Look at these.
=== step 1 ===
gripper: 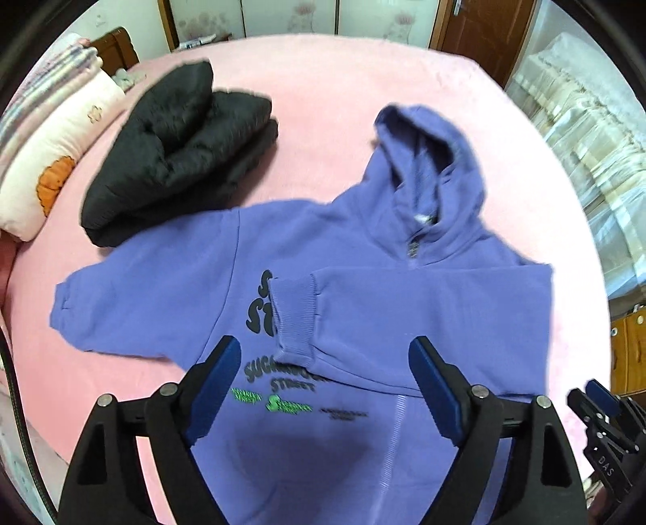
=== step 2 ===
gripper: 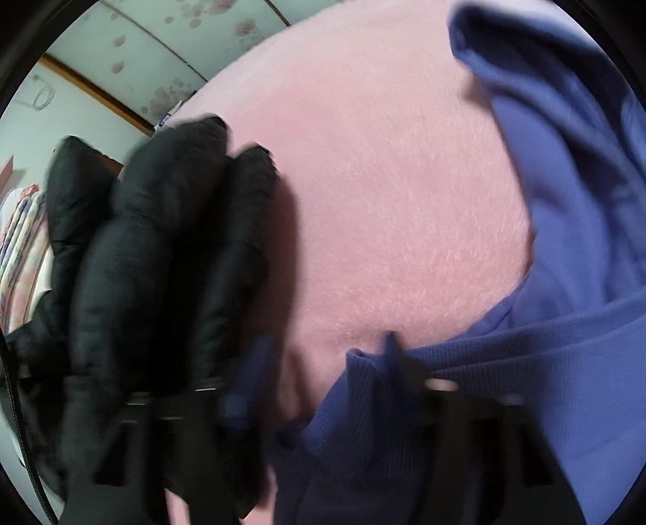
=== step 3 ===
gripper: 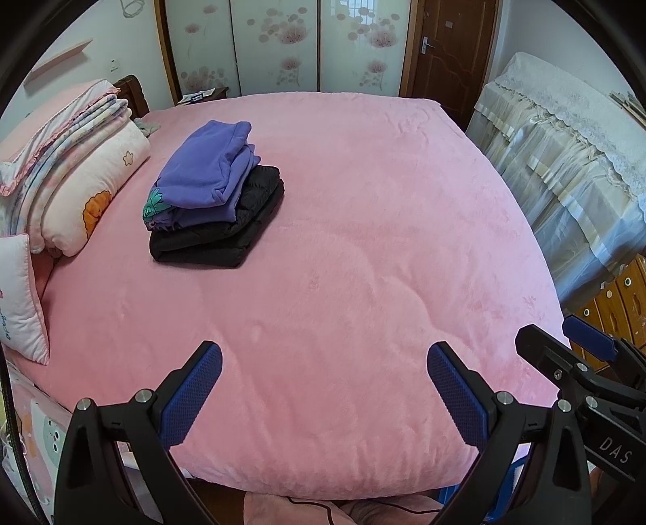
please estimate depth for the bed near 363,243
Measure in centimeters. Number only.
61
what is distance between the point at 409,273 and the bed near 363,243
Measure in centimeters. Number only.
13
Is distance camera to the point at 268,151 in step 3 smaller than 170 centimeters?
yes
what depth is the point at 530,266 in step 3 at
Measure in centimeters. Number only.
58
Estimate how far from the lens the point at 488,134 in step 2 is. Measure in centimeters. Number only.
13
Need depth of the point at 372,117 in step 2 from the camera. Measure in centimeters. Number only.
19
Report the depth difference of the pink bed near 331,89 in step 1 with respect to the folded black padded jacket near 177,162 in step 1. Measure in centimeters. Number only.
29
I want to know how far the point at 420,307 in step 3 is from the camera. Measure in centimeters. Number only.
51
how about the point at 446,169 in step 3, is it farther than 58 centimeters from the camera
yes
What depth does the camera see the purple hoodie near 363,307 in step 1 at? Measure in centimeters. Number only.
27
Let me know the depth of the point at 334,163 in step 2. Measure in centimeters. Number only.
19
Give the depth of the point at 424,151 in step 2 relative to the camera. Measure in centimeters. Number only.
15
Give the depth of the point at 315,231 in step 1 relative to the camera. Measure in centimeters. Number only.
30
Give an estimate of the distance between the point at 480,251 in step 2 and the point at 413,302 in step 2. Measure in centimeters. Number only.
5
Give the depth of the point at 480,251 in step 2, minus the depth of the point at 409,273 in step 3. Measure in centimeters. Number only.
-45
